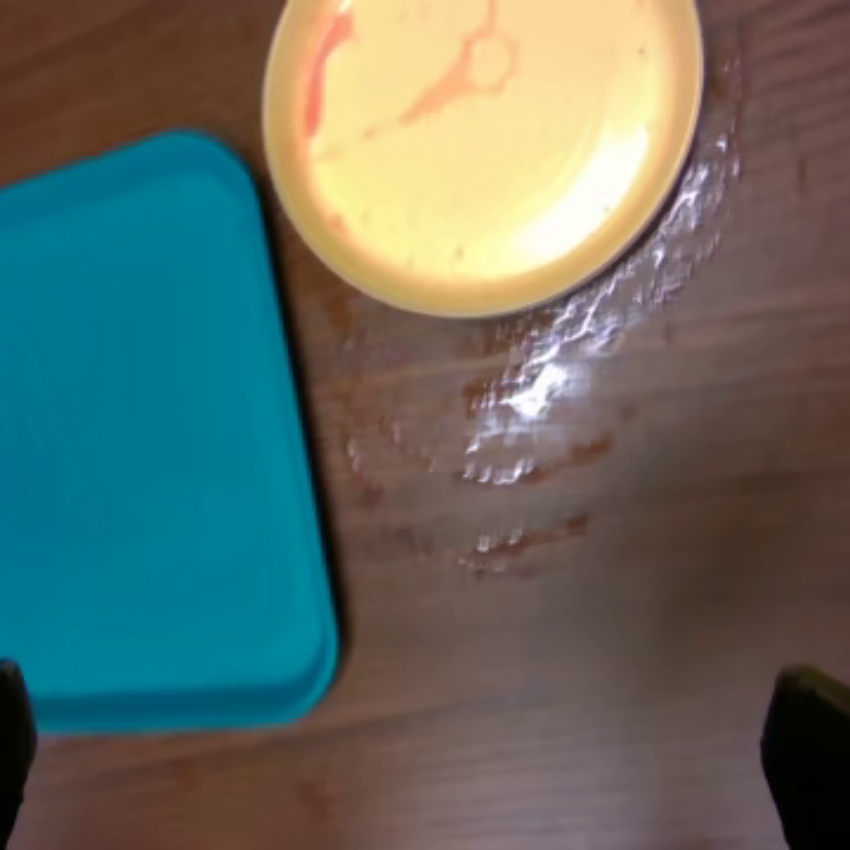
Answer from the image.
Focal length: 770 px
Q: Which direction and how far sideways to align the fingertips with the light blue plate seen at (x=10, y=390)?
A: 226 millimeters to the left
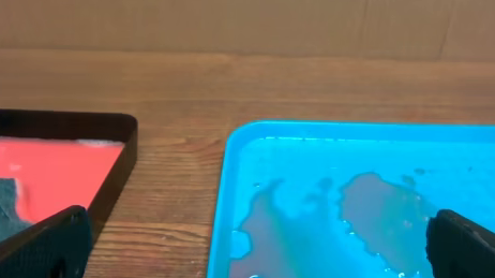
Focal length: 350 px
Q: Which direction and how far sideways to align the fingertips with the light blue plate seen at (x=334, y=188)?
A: 72 millimeters to the right
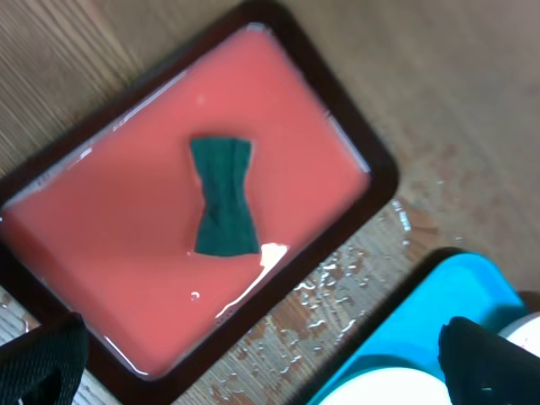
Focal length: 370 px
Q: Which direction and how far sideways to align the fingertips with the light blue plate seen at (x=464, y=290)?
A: 196 millimeters to the right
